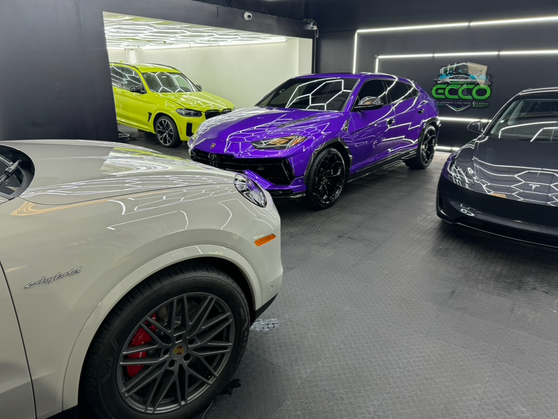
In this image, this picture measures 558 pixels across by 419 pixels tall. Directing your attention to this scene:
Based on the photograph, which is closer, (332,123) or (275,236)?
(275,236)

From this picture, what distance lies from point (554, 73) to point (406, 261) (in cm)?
631

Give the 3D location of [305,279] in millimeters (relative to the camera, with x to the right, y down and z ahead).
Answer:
(208, 556, 3007)

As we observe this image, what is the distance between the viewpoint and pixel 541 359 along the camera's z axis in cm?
215

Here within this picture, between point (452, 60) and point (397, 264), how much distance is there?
661 cm

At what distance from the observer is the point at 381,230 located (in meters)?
3.98

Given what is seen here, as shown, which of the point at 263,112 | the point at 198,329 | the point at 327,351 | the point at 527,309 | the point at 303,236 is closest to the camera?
the point at 198,329

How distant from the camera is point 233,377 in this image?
2.01m

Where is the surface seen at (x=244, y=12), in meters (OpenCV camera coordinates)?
(-0.64, -3.70, 7.12)

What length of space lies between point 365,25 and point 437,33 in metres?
1.77

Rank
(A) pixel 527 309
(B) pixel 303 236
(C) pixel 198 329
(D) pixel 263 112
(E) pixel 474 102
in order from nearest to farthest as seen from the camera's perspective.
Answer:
(C) pixel 198 329 < (A) pixel 527 309 < (B) pixel 303 236 < (D) pixel 263 112 < (E) pixel 474 102

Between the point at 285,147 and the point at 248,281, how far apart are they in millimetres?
2406

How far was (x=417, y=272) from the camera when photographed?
3.12 m

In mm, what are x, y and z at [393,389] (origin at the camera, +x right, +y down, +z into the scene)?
(589, 922, 1940)

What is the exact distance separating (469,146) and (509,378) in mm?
2515

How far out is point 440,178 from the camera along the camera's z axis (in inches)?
148

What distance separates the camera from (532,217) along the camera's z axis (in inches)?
118

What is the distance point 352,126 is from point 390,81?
4.66 ft

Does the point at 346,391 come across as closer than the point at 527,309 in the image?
Yes

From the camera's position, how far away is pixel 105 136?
5097 millimetres

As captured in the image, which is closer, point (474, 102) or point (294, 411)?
point (294, 411)

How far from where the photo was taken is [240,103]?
41.3 ft

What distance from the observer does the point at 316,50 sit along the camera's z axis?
33.1 ft
